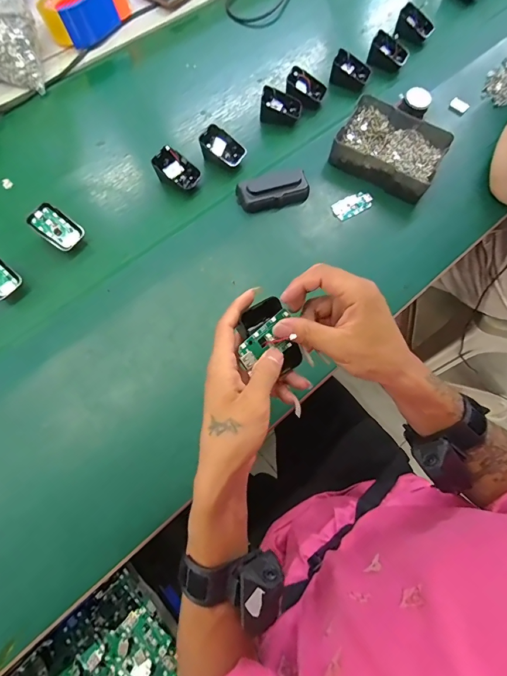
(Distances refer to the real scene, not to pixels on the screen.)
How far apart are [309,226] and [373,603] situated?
476 millimetres

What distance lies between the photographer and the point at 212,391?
0.981ft

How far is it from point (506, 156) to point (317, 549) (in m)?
0.638

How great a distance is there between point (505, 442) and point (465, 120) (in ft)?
1.894

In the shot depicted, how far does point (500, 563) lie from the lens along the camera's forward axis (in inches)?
10.05

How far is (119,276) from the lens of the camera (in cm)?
50.7

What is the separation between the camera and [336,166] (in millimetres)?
588

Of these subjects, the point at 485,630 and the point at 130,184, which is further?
the point at 130,184

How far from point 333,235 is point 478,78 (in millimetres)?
457

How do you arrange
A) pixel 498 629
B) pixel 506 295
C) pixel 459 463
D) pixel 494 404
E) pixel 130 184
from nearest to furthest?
pixel 498 629
pixel 459 463
pixel 130 184
pixel 506 295
pixel 494 404

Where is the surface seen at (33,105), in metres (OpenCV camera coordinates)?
(-0.397, -0.421, 0.658)

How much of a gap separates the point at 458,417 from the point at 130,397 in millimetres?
367

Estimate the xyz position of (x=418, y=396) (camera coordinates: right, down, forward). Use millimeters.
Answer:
(146, 52, 323)

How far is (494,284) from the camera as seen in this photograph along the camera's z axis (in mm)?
717

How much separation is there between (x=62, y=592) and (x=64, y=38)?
0.870m

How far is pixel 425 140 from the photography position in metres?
0.585

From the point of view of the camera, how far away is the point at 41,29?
0.676 metres

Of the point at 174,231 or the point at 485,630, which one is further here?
the point at 174,231

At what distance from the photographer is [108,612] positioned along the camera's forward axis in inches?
18.72

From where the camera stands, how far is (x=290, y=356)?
0.344m

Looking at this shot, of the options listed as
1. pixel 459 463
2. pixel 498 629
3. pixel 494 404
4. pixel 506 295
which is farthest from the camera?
pixel 494 404

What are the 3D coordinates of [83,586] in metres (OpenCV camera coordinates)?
(-0.188, 0.274, 0.402)

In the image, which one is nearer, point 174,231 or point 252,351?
point 252,351
